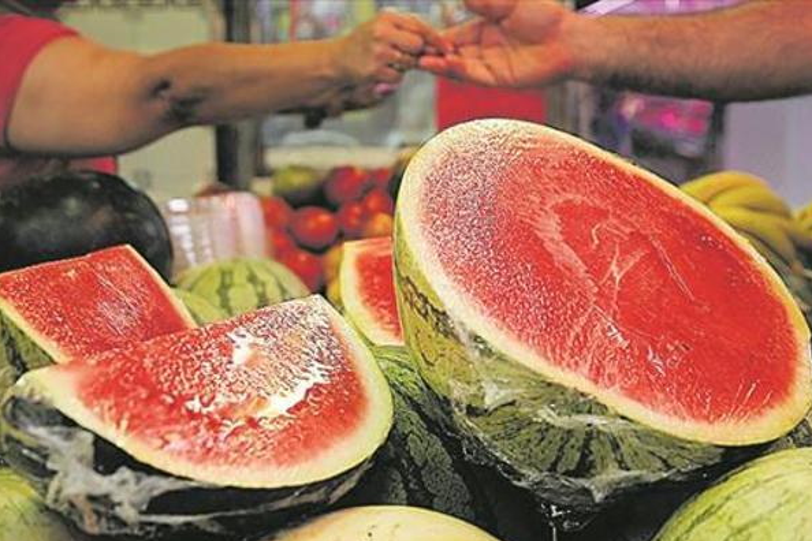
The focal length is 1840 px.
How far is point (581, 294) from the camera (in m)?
1.088
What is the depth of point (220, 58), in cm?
258.7
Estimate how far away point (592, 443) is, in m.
1.038
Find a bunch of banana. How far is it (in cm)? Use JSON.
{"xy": [753, 215], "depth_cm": 266.6}
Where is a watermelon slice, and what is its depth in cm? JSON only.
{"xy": [588, 313], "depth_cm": 107.9}
